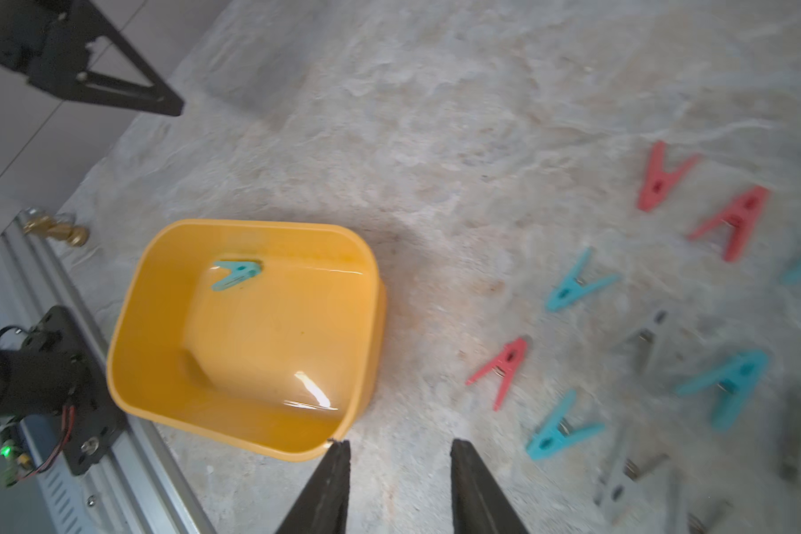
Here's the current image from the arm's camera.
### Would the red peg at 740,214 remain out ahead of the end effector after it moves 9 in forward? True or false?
False.

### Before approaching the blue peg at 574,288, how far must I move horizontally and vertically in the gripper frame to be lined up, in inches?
Right by 5.3 in; down by 0.9 in.

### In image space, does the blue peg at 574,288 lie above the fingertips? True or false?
True.

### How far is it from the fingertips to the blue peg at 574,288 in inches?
7.9 in.

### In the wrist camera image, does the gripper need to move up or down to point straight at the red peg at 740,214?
Up.

